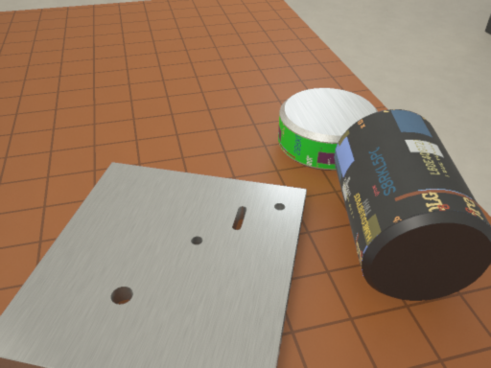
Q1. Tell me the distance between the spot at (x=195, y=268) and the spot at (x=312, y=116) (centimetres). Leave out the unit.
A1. 17

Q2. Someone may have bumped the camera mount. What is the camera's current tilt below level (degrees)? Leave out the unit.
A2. 40

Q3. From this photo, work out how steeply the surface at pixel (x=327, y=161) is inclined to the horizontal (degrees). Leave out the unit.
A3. 90

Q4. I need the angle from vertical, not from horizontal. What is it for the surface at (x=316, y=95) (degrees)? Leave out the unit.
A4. 90

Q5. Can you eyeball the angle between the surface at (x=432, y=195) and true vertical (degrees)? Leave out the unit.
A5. 84

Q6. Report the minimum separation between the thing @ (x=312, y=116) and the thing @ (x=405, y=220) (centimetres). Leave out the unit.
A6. 2

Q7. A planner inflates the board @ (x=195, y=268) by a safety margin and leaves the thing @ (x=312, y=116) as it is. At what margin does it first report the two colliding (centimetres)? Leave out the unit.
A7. 4

